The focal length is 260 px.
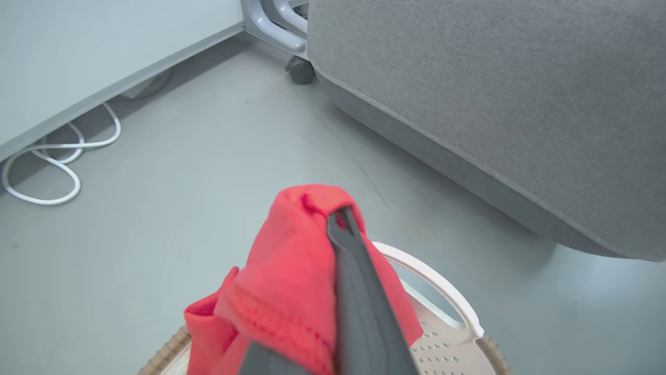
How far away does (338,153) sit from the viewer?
0.48 metres

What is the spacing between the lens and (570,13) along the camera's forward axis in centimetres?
19.5

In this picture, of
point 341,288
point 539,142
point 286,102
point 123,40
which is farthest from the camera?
point 286,102

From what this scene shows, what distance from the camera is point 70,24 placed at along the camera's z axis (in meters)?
0.33

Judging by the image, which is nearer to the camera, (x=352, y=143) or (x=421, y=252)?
(x=421, y=252)

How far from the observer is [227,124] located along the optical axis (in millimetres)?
494

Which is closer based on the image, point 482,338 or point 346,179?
point 482,338

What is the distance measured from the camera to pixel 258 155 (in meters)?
0.46

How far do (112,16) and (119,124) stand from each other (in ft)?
0.61

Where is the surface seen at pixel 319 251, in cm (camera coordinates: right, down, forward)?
(-0.4, 2.0, 7.1)

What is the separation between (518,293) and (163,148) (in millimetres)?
621

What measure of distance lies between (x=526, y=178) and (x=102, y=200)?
1.962 ft

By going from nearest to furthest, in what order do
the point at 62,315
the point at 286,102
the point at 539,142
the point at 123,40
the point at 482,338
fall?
the point at 482,338, the point at 539,142, the point at 62,315, the point at 123,40, the point at 286,102

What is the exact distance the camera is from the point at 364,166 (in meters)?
0.47

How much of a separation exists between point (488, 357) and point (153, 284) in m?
0.39

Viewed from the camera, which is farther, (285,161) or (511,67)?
(285,161)

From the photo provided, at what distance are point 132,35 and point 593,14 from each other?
0.58 metres

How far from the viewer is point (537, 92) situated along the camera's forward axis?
236 millimetres

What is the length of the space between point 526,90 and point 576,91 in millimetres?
39

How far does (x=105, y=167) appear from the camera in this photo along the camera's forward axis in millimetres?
417

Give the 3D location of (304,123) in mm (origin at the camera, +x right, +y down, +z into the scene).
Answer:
(-57, -113, 512)

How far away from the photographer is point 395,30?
290 mm

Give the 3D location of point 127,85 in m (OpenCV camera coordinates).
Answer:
(-0.361, -0.165, 0.434)
